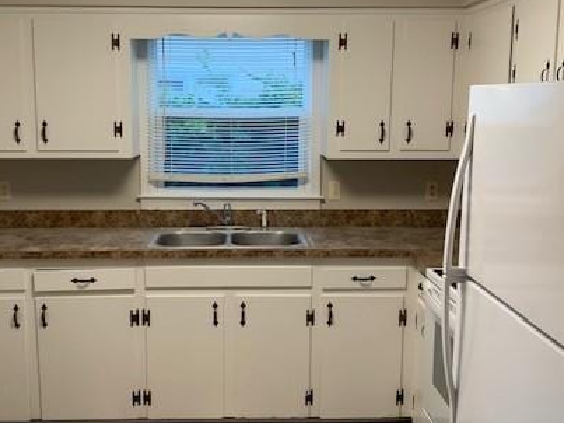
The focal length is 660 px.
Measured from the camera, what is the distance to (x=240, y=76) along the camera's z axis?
3708mm

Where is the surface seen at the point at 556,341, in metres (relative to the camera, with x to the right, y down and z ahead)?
(0.55, 0.26, 1.36)

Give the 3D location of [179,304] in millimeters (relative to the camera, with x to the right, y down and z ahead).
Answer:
(-495, 450, 3154)

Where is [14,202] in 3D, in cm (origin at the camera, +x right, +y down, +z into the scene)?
(-152, -5, 365)

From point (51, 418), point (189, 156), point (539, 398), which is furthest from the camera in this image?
point (189, 156)

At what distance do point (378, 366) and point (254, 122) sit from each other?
4.94ft

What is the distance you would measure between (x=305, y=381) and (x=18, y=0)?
2.39 meters

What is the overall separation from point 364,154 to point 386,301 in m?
0.79

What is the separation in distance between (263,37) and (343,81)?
47cm

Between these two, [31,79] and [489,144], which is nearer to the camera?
[489,144]

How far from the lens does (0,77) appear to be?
3.25 meters

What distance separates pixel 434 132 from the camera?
11.4 ft

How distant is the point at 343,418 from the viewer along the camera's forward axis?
3.31m

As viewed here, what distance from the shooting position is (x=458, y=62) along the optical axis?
135 inches

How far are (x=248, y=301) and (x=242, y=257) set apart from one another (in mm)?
223

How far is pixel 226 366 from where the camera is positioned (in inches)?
127

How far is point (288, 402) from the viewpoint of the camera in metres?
3.27

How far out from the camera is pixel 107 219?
12.1ft

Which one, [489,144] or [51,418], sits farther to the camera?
[51,418]

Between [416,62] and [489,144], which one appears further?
[416,62]

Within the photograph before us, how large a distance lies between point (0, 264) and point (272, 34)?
69.7 inches

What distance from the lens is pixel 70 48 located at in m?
3.27

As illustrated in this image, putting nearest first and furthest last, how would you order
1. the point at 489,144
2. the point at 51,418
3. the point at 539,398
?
the point at 539,398 → the point at 489,144 → the point at 51,418
